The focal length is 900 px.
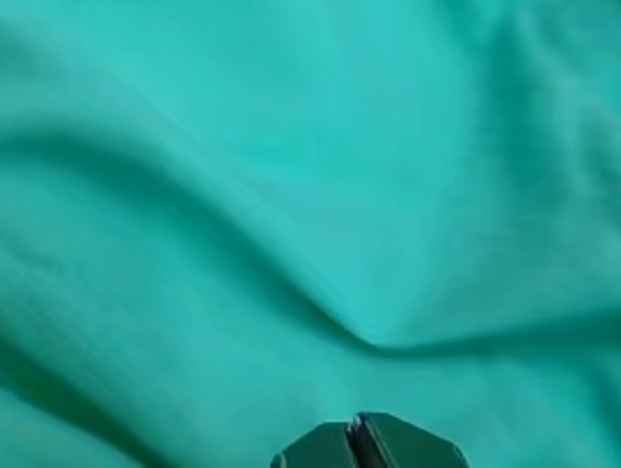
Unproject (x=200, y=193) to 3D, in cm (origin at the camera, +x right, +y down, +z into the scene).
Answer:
(-1.4, -0.5, 11.2)

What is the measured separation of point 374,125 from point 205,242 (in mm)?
37

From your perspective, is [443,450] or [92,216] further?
[92,216]

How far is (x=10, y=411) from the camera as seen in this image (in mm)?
98

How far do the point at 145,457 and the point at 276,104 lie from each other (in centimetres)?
5.8

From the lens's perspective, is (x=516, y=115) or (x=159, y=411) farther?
(x=516, y=115)

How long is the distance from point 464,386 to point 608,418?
19 mm

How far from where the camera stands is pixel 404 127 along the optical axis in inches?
5.37

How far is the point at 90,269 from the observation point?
0.347 ft

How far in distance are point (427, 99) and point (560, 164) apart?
2.3 centimetres

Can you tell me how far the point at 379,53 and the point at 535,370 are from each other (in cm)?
5.7

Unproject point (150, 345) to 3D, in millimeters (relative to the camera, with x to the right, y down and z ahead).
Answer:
(-18, 13, 101)

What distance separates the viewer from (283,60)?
136 millimetres

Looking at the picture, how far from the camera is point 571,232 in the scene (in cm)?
12.2

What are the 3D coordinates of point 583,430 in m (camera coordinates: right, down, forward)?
(0.034, 0.024, 0.110)

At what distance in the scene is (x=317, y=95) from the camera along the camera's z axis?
0.135m

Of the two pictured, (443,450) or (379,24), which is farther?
(379,24)

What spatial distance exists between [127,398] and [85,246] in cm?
2.1

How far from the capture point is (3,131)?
0.112 m

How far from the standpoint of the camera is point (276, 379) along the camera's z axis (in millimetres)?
104

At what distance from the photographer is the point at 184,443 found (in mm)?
94
